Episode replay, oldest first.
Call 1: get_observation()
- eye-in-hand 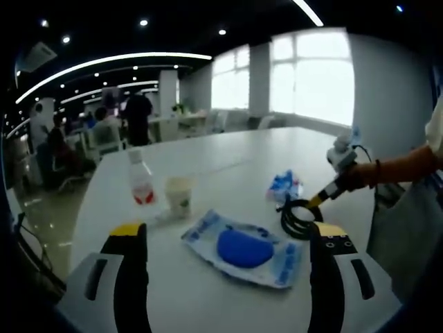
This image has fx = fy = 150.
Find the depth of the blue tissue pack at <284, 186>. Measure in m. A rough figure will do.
Approximately 0.42 m

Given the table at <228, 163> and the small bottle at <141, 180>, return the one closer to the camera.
The small bottle

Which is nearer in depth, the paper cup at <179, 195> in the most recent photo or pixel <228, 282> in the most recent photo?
Pixel <228, 282> in the most recent photo

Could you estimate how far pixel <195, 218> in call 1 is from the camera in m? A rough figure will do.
Approximately 0.32 m

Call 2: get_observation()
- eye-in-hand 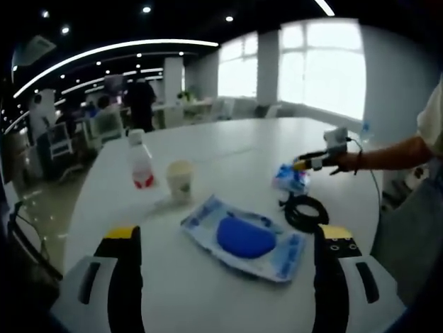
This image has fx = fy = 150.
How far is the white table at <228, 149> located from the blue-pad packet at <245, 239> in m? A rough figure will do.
Approximately 0.44 m

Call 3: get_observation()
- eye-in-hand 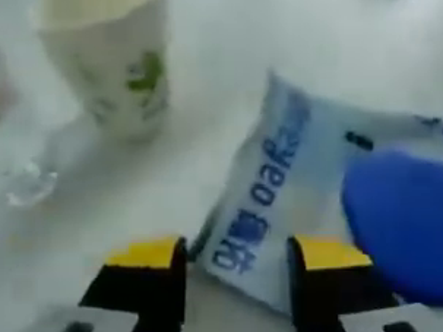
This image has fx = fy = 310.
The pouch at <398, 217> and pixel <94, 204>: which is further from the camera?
Pixel <94, 204>

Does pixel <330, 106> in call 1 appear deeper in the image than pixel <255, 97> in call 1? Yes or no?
No

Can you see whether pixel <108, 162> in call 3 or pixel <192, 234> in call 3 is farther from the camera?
Pixel <108, 162> in call 3

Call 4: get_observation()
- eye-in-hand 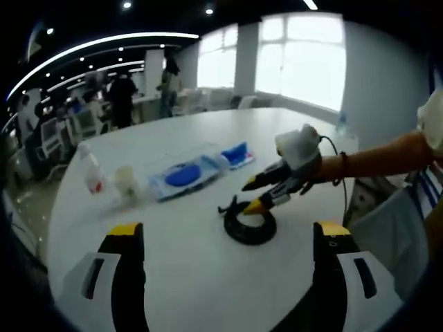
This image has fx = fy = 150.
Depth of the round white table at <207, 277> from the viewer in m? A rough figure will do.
Approximately 0.18 m

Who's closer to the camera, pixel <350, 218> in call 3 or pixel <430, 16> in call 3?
Pixel <350, 218> in call 3

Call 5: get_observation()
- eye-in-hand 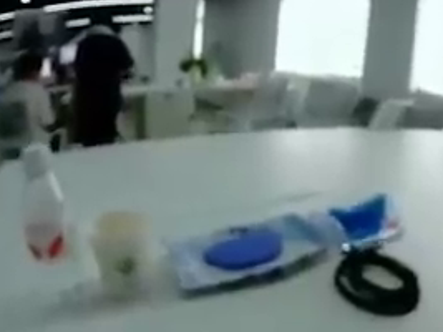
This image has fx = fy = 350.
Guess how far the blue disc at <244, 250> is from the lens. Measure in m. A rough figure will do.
Approximately 0.45 m

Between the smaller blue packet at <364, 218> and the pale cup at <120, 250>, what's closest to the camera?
The pale cup

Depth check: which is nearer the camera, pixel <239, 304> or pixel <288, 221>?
Pixel <239, 304>

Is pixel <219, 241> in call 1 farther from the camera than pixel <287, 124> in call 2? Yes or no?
No

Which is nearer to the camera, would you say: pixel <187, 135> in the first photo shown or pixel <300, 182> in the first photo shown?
Pixel <300, 182> in the first photo shown

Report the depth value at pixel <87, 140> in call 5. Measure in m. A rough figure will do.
Approximately 2.65 m

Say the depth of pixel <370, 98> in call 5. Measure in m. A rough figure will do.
Approximately 2.60 m

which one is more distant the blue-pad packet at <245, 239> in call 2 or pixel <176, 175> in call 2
Pixel <176, 175> in call 2

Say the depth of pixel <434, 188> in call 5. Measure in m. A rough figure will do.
Approximately 0.73 m

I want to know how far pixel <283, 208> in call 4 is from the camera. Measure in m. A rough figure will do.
Approximately 0.33 m

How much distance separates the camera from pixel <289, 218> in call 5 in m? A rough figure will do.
Approximately 0.50 m

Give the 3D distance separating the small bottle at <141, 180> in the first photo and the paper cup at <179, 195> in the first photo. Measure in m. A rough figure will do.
Approximately 0.09 m

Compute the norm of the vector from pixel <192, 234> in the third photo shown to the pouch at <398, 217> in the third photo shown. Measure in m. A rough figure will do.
Approximately 0.09 m

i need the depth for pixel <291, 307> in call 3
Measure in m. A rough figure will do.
Approximately 0.10 m

